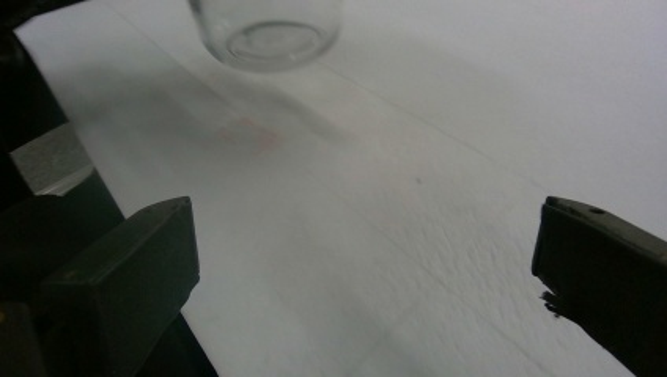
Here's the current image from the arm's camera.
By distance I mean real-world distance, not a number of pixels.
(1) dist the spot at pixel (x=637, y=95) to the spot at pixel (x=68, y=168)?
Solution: about 440 mm
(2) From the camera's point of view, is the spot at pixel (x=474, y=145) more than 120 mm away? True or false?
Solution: true
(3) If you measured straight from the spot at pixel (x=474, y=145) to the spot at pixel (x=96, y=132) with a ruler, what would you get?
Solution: about 301 mm
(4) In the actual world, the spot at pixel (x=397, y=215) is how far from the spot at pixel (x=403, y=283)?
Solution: about 43 mm
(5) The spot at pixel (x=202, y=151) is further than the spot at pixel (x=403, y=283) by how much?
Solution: about 77 mm
